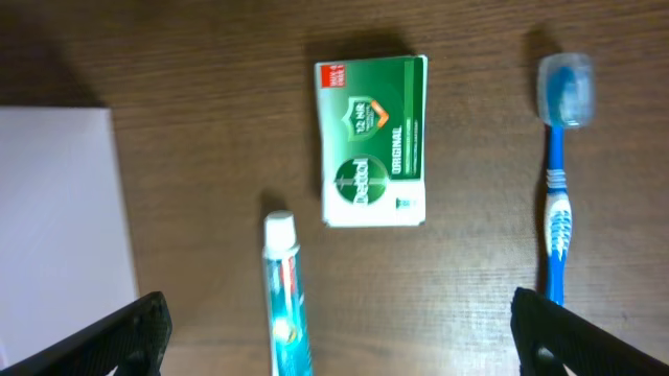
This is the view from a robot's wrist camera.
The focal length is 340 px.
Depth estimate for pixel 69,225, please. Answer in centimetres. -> Approximately 18.4 cm
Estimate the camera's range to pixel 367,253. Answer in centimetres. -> Approximately 22.0 cm
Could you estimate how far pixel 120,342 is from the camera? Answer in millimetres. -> Approximately 75 mm
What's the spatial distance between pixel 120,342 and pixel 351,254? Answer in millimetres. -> Approximately 158 mm
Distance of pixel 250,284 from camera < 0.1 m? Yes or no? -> No
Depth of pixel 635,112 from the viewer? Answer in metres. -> Approximately 0.188 m
